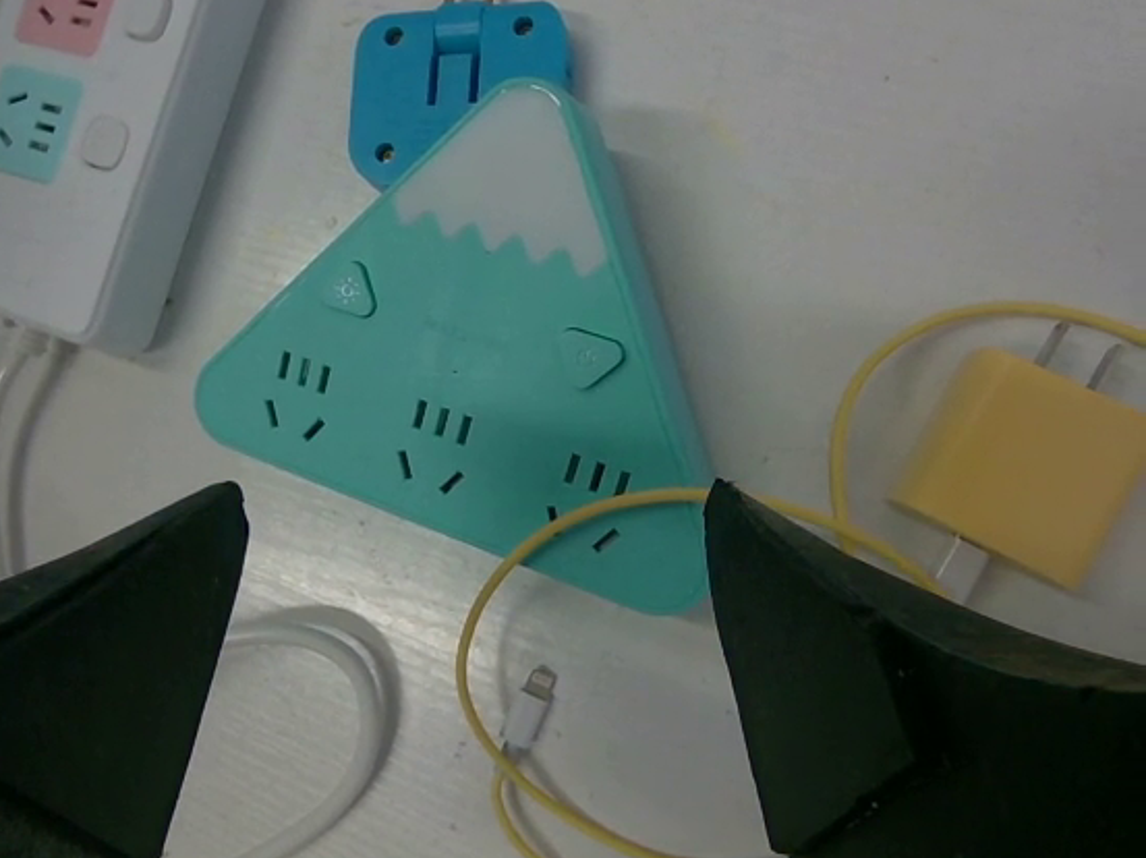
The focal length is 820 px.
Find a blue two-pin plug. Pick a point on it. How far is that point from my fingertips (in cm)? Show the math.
Where the fingertips would meet: at (470, 505), depth ≈ 14.9 cm
Blue two-pin plug: at (463, 67), depth ≈ 23.6 cm
Ahead = object depth - fingertip depth = 23.6 - 14.9 = 8.7 cm
Right of the fingertips ≈ -0.5 cm
Down from the fingertips ≈ -11.6 cm
Distance = √(ahead² + right² + down²) = √(8.7² + (-0.5)² + (-11.6)²) = 14.5 cm
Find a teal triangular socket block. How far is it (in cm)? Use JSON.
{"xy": [444, 388], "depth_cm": 20.7}
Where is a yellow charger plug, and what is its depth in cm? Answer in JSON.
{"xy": [1020, 459], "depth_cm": 18.2}
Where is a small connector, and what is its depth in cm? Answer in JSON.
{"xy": [535, 699], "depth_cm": 22.6}
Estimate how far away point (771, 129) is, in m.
0.23
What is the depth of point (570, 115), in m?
0.19
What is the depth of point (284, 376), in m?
0.22
